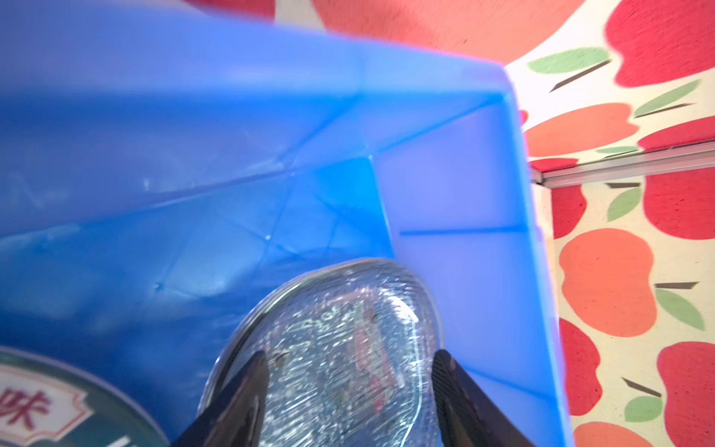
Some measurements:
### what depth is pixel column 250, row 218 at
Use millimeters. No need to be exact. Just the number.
129

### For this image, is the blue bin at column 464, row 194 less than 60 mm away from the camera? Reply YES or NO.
NO

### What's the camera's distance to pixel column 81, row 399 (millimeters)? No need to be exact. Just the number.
78

